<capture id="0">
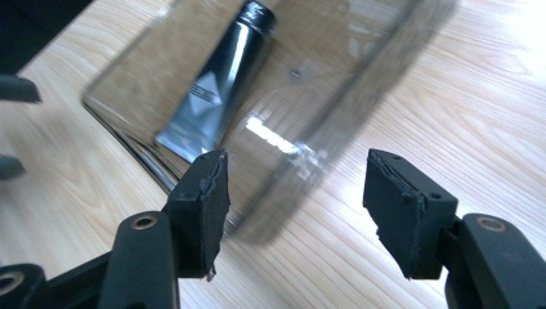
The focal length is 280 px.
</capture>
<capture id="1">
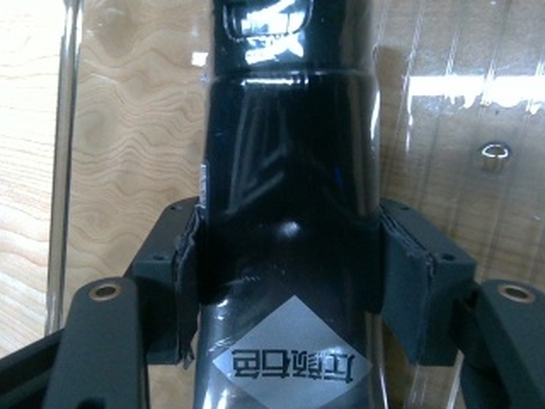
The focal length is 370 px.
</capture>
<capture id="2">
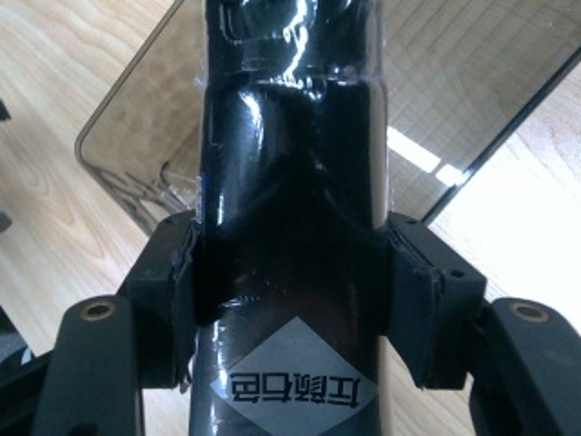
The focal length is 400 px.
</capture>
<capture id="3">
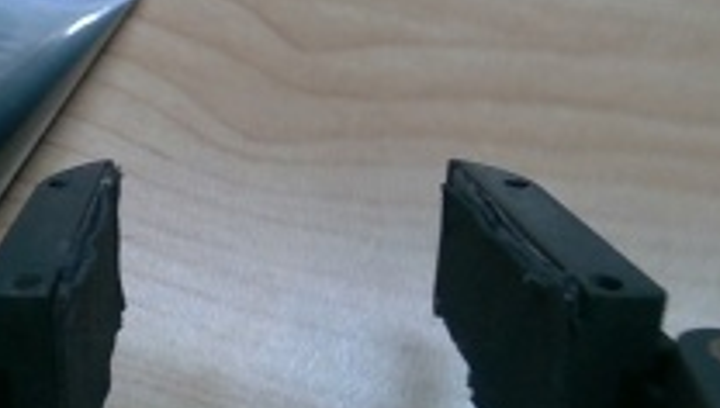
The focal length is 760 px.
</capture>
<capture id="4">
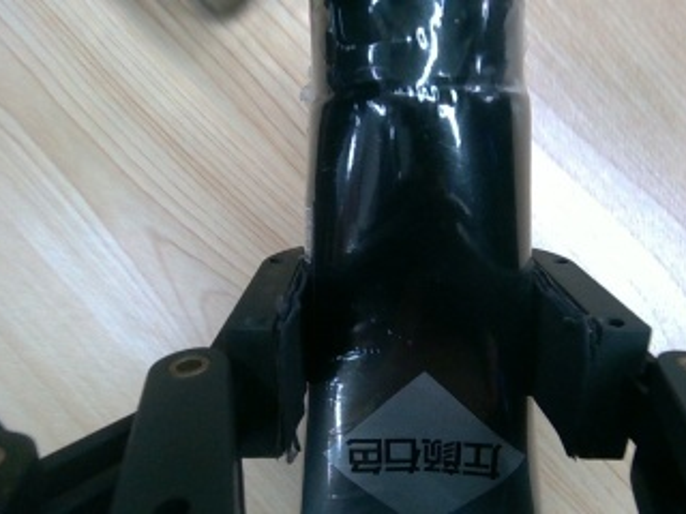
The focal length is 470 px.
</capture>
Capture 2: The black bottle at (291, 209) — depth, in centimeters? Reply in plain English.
The photo places the black bottle at (291, 209) at a depth of 8 centimeters.
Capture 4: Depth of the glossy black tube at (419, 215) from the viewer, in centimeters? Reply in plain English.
The z-distance from the camera to the glossy black tube at (419, 215) is 8 centimeters.
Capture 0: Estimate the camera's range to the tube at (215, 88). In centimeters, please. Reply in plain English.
From where the picture was taken, the tube at (215, 88) is about 23 centimeters away.
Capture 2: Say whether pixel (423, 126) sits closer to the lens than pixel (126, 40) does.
yes
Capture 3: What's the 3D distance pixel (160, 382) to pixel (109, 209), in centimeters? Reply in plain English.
The Euclidean distance from pixel (160, 382) to pixel (109, 209) measures 6 centimeters.
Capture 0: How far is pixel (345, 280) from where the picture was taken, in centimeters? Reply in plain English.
Along the camera's viewing axis, pixel (345, 280) is 18 centimeters out.
